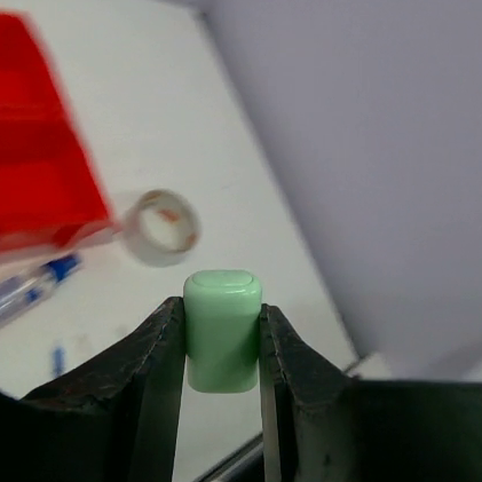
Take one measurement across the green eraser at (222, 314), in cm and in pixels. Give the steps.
Real span ≈ 3.9 cm
Opposite edges: (222, 270), (222, 392)
Span in pixels = 392 − 270 = 122 px
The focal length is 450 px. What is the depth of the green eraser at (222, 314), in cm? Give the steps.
Distance = focal length × real span ÷ span in pixels = 450 × 3.9 ÷ 122 = 14.4 cm
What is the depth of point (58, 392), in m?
0.074
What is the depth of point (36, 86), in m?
0.514
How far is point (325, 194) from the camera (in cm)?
77.4
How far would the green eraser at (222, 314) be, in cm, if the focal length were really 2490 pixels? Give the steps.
Distance = focal length × real span ÷ span in pixels = 2490 × 3.9 ÷ 122 = 79.6 cm
